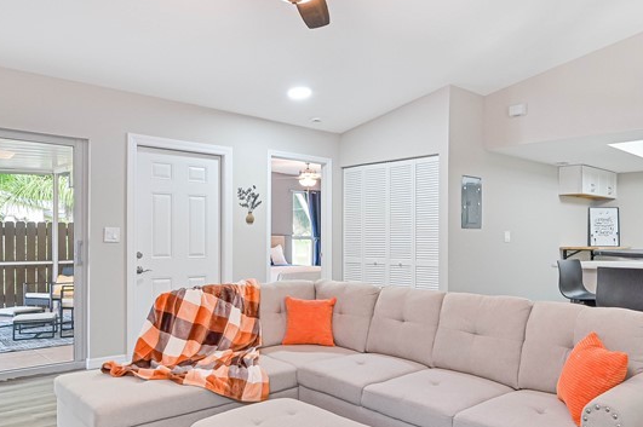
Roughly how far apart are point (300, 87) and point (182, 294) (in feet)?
8.19

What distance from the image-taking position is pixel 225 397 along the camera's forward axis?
280cm

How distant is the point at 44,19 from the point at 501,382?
360 centimetres

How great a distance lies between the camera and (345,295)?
3.67 m

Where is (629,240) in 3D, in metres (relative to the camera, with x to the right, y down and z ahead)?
(4.25, 0.38, 7.12)

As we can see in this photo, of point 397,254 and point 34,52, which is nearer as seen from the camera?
point 34,52

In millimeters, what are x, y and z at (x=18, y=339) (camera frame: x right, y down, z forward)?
(-2556, 1088, 4678)

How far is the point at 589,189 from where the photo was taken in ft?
21.1

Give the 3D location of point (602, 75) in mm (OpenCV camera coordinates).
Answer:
(2489, -1204, 4660)

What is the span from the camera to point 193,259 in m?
5.35

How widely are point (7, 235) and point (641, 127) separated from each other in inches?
207

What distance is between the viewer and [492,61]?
480 centimetres

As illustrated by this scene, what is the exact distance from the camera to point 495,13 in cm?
400

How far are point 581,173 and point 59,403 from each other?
5897 mm

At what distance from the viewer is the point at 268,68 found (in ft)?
15.3

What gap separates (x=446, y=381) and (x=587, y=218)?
542 centimetres

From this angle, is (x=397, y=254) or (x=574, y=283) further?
(x=397, y=254)

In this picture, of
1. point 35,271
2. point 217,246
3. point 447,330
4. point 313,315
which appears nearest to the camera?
point 447,330

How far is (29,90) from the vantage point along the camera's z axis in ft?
14.7

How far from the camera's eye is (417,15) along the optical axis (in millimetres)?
3920

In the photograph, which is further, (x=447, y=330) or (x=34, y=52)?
(x=34, y=52)

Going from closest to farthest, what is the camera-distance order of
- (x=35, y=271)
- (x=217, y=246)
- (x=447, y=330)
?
(x=447, y=330)
(x=35, y=271)
(x=217, y=246)

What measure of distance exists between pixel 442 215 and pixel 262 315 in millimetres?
2314
